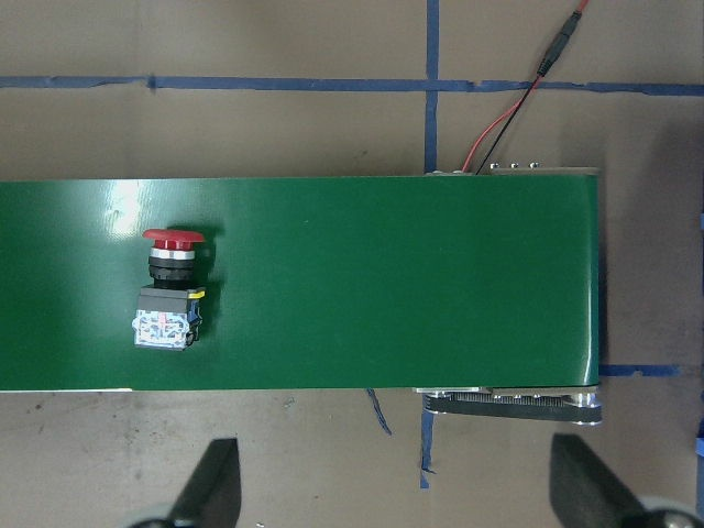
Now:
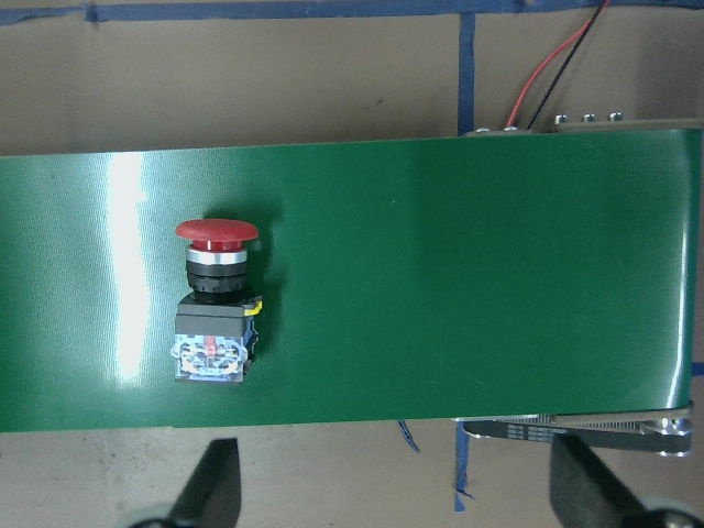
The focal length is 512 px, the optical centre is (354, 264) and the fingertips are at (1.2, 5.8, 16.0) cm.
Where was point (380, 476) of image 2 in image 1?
[358, 455]
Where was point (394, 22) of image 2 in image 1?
[377, 96]
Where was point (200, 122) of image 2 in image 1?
[224, 163]
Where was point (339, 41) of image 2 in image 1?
[335, 108]
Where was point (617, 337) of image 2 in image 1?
[536, 328]
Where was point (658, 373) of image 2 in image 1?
[570, 357]
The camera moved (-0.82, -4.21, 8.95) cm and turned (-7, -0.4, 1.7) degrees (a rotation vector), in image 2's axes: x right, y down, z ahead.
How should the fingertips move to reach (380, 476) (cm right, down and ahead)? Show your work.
Same point in image 1: (358, 455)
Lens distortion: small
Corrected for the turn = (358, 455) rotated by (7, 0.4, -1.7) degrees = (366, 386)
Shift in y = 386 − 476 = -90 px
Pixels from centre = 386 − 264 = 122 px
Depth = (focal length × move down − pixels from centre × move ahead) / shift = (512 × (-4.21) − 122 × 8.95) / (-90) = (-2155.52 − 1091.9) / (-90) = -3247.42 / (-90) = 36.1 cm
Right of the camera = (x − centre x) × depth / focal length = (380 − 354) × 36.1 / 512 = 1.8 cm
Down from the camera = (y − centre y) × depth / focal length = (476 − 264) × 36.1 / 512 = 14.9 cm
From the fingertips = (right, down, depth) − fingertips = (1.8, 14.9, 36.1) − (1.2, 5.8, 16.0) = (0.6, 9.1, 20.1) cm
Would the fingertips close on that exact spot? no
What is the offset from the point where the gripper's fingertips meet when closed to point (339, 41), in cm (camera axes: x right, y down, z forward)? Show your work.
Same point in image 1: (335, 108)
Lens distortion: small
Corrected for the turn = (335, 108) rotated by (7, 0.4, -1.7) degrees = (332, 37)
Shift in x = 332 − 339 = -7 px, too small to triangulate
Depth by eye ≈ 32.3 cm
Right of the camera = (x − centre x) × depth / focal length = (339 − 354) × 32.3 / 512 = -0.9 cm
Down from the camera = (y − centre y) × depth / focal length = (41 − 264) × 32.3 / 512 = -14.1 cm
From the fingertips = (right, down, depth) − fingertips = (-0.9, -14.1, 32.3) − (1.2, 5.8, 16.0) = (-2.1, -19.9, 16.3) cm
Would the fingertips close on that exact spot? no
